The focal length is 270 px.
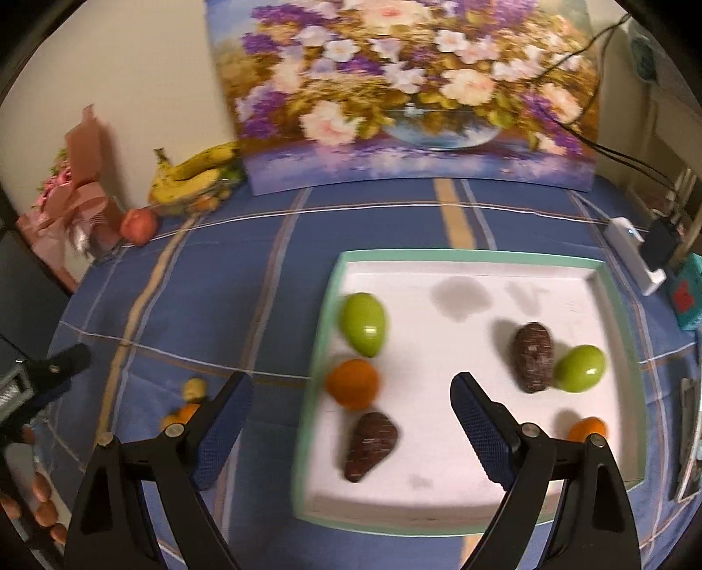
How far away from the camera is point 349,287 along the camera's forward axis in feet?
0.861

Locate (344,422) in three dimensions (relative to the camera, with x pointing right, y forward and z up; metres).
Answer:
(-0.004, 0.194, -0.094)

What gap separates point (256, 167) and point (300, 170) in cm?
7.5

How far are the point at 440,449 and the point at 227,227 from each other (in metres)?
0.398

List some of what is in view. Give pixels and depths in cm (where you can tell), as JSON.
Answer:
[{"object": "orange mandarin", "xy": [352, 384], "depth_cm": 18.0}, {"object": "loose fruits", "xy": [194, 389], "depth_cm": 21.3}, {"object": "orange fruit", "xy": [588, 429]}, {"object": "green fruit", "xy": [364, 323], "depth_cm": 20.4}, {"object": "dark date", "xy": [371, 445], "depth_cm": 15.8}]

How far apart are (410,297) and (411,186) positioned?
0.639ft

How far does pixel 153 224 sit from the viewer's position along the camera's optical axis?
0.418 meters

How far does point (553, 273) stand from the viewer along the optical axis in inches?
8.74

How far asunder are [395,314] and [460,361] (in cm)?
7.2

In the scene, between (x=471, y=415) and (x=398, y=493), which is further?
(x=398, y=493)

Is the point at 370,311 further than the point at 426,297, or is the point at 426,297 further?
the point at 426,297

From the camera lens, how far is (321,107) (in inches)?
11.96

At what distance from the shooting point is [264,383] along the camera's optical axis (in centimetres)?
22.6

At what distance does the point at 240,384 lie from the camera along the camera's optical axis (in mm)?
93

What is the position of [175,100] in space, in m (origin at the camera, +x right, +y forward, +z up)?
(-0.339, 0.328, 0.390)

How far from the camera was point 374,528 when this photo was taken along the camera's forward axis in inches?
5.09

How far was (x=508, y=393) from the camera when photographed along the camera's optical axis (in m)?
0.180

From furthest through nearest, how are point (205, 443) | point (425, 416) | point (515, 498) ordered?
point (425, 416) > point (205, 443) > point (515, 498)
